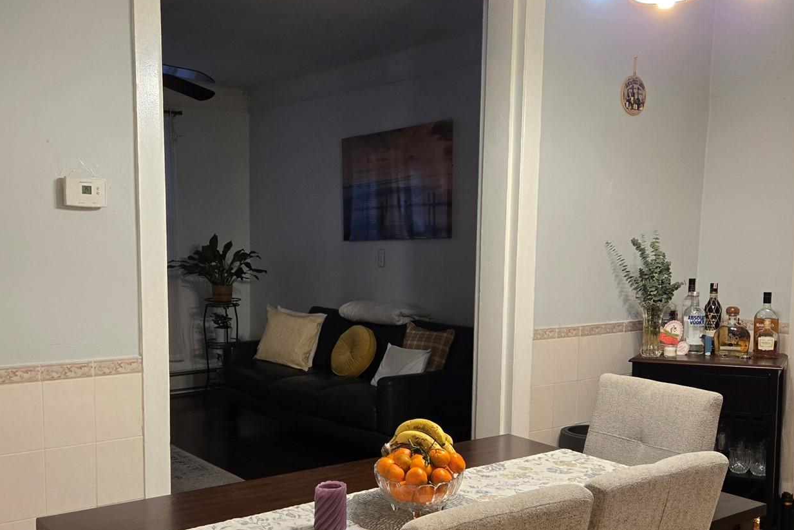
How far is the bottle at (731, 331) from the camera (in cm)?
403.2
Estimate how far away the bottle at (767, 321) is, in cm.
387.0
